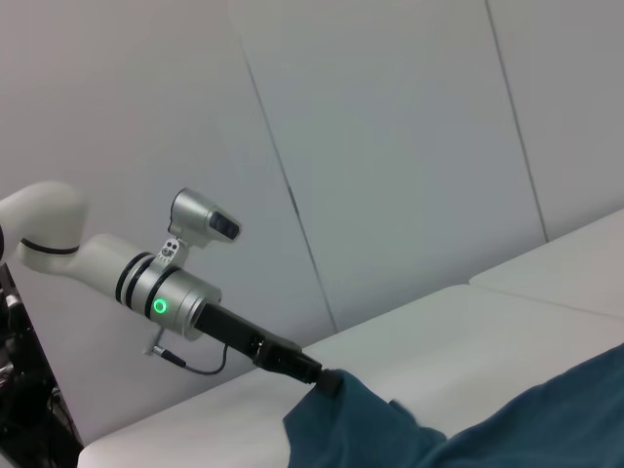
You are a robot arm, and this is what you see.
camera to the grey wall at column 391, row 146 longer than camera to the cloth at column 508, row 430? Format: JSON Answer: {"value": true}
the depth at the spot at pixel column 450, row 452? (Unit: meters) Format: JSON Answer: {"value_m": 0.466}
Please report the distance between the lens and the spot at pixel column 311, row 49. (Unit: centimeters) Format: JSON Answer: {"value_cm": 87.4}
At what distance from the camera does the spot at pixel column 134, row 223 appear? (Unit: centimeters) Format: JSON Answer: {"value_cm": 83.1}
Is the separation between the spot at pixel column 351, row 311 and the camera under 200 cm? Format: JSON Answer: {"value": true}
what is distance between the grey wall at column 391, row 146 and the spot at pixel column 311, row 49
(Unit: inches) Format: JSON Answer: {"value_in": 7.5}
